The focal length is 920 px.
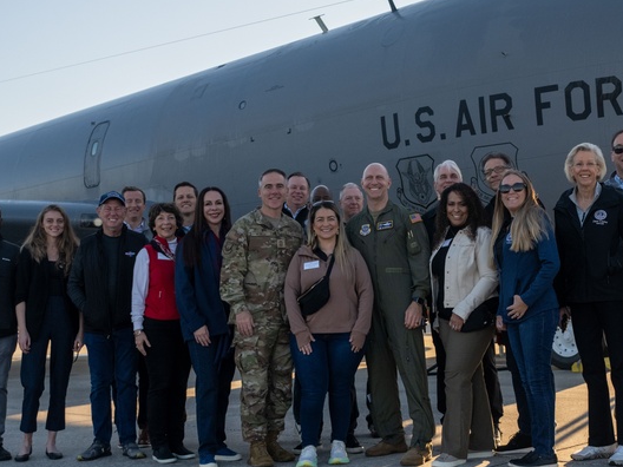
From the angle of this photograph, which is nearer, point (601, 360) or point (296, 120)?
point (601, 360)

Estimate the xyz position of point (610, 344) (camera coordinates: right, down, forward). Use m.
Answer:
(1.71, 0.64, 5.13)

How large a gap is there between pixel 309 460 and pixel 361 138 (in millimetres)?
5328

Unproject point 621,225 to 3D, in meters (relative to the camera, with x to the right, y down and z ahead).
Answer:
(1.75, -0.04, 5.07)

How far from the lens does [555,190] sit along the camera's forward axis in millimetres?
8930

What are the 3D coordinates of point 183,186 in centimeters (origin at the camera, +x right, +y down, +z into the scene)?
(-87, -32, 649)

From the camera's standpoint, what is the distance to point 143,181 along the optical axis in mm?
13333

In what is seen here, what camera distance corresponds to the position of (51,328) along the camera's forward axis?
661cm

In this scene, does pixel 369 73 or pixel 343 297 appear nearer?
pixel 343 297

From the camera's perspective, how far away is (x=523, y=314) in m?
5.08

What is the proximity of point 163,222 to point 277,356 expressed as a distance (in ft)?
4.04

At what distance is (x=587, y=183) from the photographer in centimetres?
521

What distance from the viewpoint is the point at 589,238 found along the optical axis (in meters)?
5.11

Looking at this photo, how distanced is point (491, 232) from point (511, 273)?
1.10ft

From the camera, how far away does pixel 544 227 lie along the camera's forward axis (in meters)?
5.14

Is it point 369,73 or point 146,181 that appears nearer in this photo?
point 369,73

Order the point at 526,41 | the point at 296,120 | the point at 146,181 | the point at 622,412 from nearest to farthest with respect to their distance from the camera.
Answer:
the point at 622,412, the point at 526,41, the point at 296,120, the point at 146,181

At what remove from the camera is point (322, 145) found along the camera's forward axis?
34.8 feet

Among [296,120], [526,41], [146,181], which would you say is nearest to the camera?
[526,41]

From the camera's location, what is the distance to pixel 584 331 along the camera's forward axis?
5.21m

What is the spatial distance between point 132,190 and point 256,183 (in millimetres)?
4311

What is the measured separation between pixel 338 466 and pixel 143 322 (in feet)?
5.44

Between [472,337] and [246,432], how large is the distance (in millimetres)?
1499
